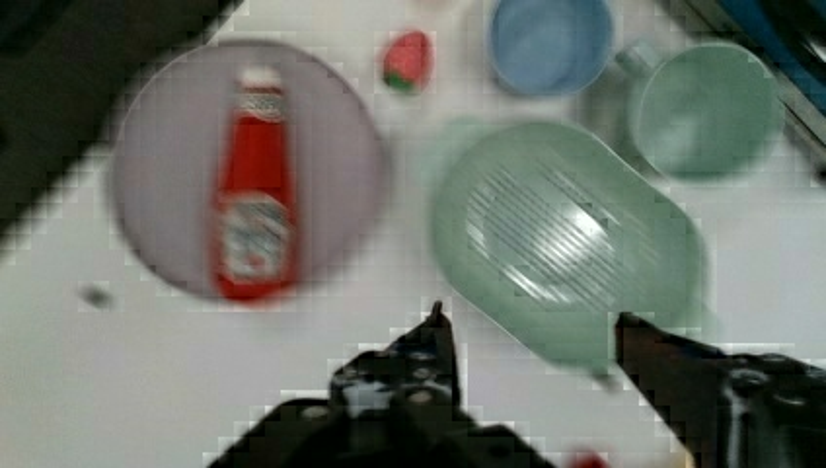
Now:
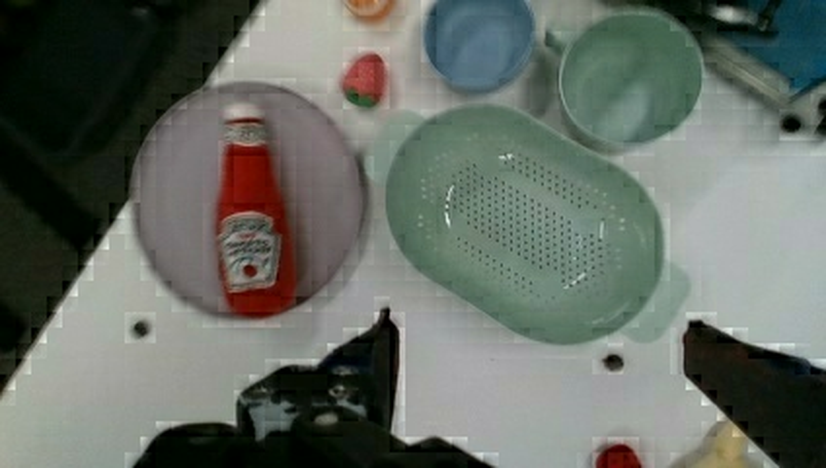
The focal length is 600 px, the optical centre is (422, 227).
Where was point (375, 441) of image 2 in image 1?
on the gripper
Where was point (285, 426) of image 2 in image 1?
on the gripper
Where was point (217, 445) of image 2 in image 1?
on the gripper
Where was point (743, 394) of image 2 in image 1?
on the gripper
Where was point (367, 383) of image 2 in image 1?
on the gripper
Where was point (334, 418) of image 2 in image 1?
on the gripper
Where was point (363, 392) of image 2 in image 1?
on the gripper
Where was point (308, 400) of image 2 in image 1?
on the gripper
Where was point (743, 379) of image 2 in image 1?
on the gripper
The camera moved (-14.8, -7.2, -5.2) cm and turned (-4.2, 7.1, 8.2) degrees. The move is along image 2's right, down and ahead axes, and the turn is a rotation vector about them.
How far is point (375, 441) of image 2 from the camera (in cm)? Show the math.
Same point in image 1: it moves with the camera, so can't triangulate
Depth by eye ≈ 9.6 cm
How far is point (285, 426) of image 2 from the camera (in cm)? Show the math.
Same point in image 1: it moves with the camera, so can't triangulate
Depth by eye ≈ 10.4 cm
